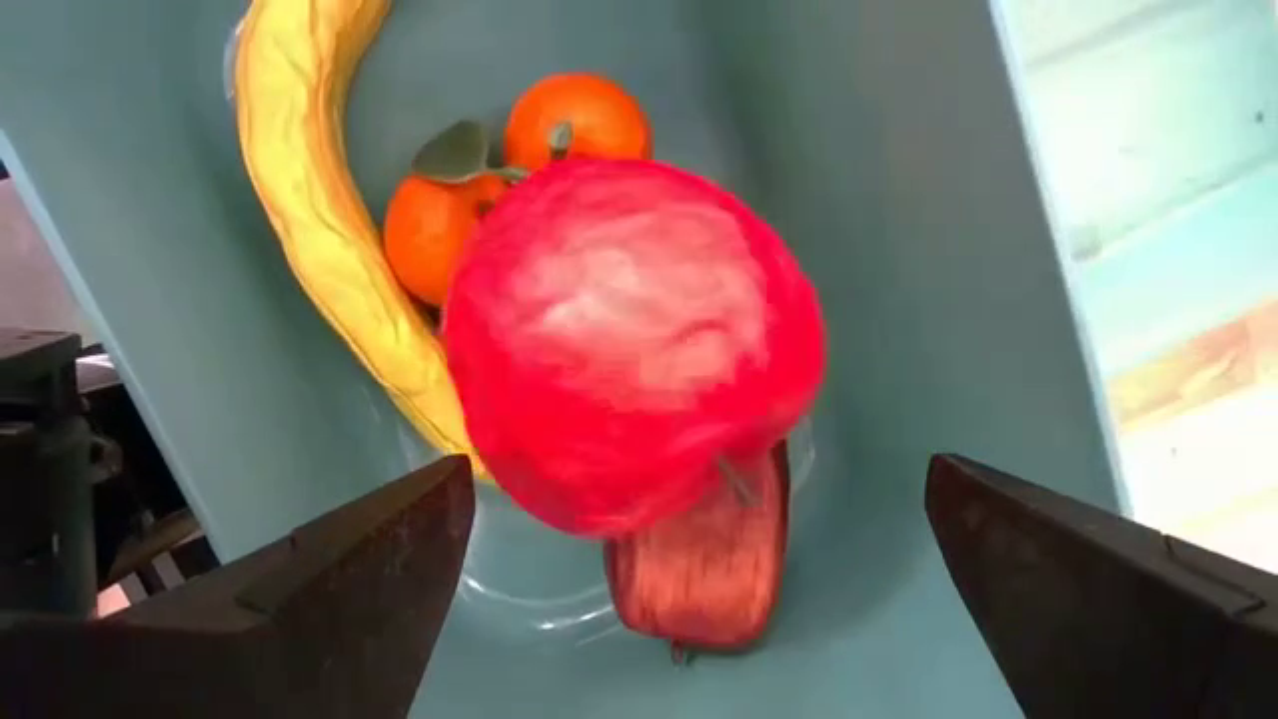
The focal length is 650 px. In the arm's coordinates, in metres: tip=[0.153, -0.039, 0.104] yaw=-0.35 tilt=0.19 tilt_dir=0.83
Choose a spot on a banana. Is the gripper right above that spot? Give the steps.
Banana: pixel (328, 220)
Going straight down, the gripper lands at: (700, 470)
Offset right in the picture ≈ -0.092 m
Offset up in the picture ≈ 0.046 m
Picture right, in the arm's axes = (cos(yaw), sin(yaw)) = (cos(-0.35), sin(-0.35)) = (0.939, -0.343)
Picture up, in the arm's axes = (-sin(yaw), cos(yaw)) = (0.343, 0.939)
Move = offset right × picture right + offset up × picture up = -0.092 × (0.939, -0.343) + 0.046 × (0.343, 0.939) = (-0.071, 0.075) m
Target = tip + move = (0.153, -0.039) + (-0.071, 0.075) = (0.082, 0.036) m
Length of the move = √((-0.071)² + 0.075²) = 0.103 m
Lined up (within 0.02 m)? 0.103 ≥ 0.02, so no
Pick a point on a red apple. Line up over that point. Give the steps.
Red apple: pixel (630, 342)
Going straight down, the gripper lands at: (700, 470)
Offset right in the picture ≈ -0.013 m
Offset up in the picture ≈ 0.023 m
Picture right, in the arm's axes = (cos(yaw), sin(yaw)) = (cos(-0.35), sin(-0.35)) = (0.939, -0.343)
Picture up, in the arm's axes = (-sin(yaw), cos(yaw)) = (0.343, 0.939)
Move = offset right × picture right + offset up × picture up = -0.013 × (0.939, -0.343) + 0.023 × (0.343, 0.939) = (-0.004, 0.026) m
Target = tip + move = (0.153, -0.039) + (-0.004, 0.026) = (0.149, -0.013) m
Length of the move = √((-0.004)² + 0.026²) = 0.026 m
Already lined up (within 0.02 m)? 0.026 ≥ 0.02, so no
